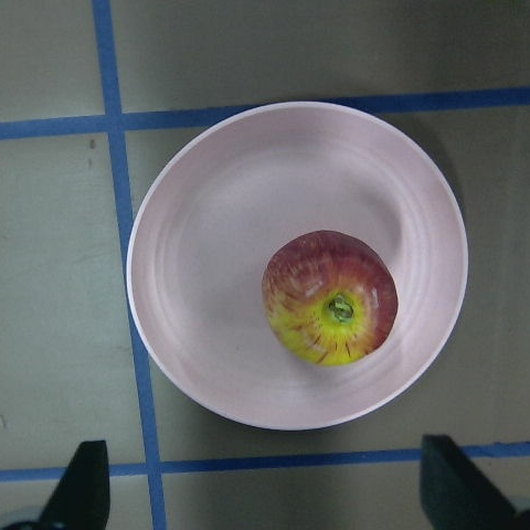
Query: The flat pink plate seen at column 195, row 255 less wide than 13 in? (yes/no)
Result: Yes
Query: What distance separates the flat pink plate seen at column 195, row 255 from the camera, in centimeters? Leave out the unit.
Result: 31.7
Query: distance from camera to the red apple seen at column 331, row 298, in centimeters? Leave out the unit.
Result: 25.6
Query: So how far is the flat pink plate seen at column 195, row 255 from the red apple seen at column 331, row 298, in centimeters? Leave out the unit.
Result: 9.6
